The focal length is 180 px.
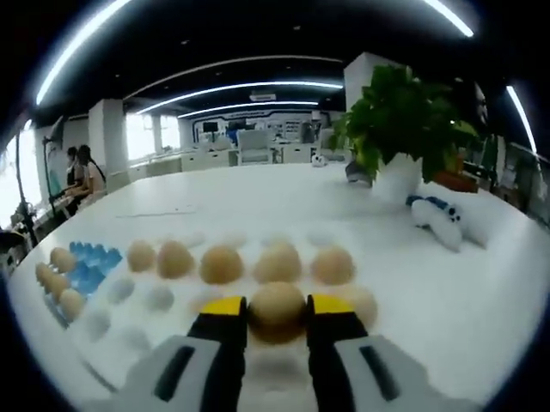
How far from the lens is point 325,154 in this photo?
7.977 feet

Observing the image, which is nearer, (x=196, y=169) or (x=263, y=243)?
(x=263, y=243)

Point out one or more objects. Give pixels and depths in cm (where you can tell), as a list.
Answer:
- white plant pot (400, 180): 34.1 cm
- white game controller (440, 219)
- white plastic tray (172, 322): 10.1 cm

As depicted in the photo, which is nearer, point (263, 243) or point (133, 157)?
point (263, 243)

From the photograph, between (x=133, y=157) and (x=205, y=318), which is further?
(x=133, y=157)

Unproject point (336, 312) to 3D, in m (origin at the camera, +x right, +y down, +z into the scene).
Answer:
(0.030, 0.051, 0.078)

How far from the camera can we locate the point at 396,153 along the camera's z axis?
0.296 m

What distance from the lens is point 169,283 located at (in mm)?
138

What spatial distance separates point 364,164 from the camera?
344mm

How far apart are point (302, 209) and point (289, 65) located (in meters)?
4.305

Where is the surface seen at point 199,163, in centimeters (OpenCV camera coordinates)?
(-114.3, -71.9, 241.5)

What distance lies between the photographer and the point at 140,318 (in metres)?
0.098

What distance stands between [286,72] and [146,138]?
4.648 metres

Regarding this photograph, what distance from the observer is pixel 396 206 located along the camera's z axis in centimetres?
36.3

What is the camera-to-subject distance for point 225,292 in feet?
0.437

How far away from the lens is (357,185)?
516 mm

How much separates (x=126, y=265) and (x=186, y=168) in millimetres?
2689

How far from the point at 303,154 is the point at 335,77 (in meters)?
3.113
